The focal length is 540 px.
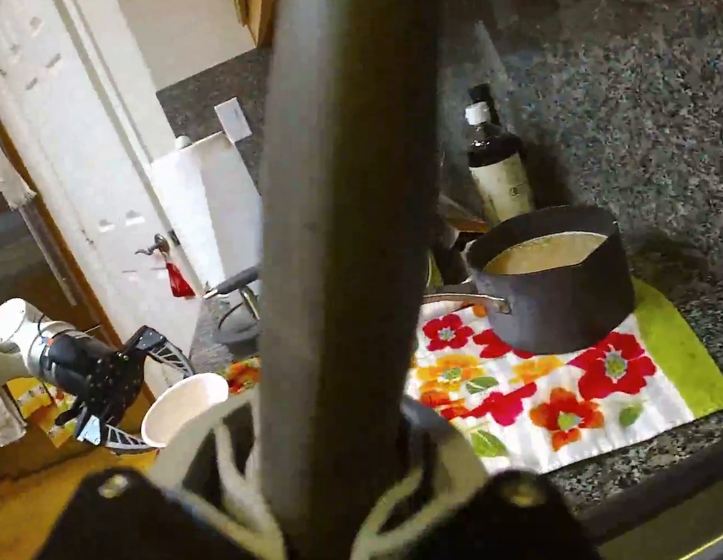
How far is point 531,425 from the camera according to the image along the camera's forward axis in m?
0.44

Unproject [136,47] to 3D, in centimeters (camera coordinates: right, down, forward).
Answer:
(-61.7, -64.1, 136.5)

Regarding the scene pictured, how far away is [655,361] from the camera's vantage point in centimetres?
45.2

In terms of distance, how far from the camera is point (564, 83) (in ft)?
2.10

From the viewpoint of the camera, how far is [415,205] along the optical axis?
2.61 inches

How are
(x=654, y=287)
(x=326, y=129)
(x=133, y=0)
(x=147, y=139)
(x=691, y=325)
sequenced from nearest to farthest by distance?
1. (x=326, y=129)
2. (x=691, y=325)
3. (x=654, y=287)
4. (x=133, y=0)
5. (x=147, y=139)

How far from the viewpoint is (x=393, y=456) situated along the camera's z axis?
0.08m

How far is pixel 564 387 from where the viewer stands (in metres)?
0.46

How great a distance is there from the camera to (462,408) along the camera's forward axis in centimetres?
48.7

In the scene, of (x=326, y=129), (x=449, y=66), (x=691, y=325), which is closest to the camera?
(x=326, y=129)

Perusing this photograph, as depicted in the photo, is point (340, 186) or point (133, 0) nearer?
point (340, 186)

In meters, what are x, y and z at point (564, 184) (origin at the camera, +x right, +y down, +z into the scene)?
(0.291, -0.134, 0.761)

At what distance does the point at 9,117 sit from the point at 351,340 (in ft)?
7.88

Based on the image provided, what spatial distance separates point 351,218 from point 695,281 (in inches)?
22.95

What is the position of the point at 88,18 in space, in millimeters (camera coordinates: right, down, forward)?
(-790, -757, 1400)

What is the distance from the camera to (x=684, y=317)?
497mm

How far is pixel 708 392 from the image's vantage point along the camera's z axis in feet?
1.32

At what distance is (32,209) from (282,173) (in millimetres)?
2438

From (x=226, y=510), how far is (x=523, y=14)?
718mm

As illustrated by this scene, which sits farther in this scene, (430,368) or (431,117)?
(430,368)

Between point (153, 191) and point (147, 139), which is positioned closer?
point (147, 139)

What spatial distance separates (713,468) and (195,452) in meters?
0.36

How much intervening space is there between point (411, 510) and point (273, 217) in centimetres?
4.8
